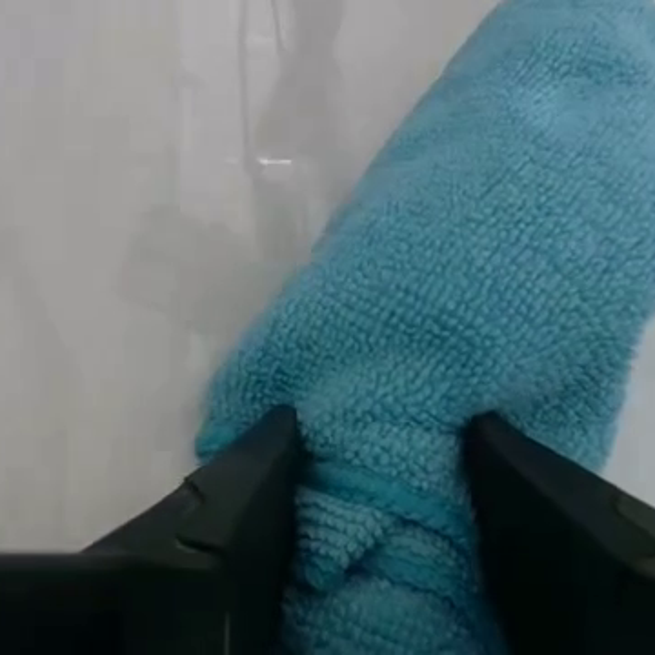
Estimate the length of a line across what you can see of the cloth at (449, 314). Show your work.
True span ≈ 6.4 cm
Endpoints: (317, 246), (621, 403)
Span in the image = √((621 - 317)² + (403 - 246)²) = 342 px
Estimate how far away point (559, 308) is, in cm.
10.2
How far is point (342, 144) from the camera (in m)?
0.157
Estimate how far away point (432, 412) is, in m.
0.095
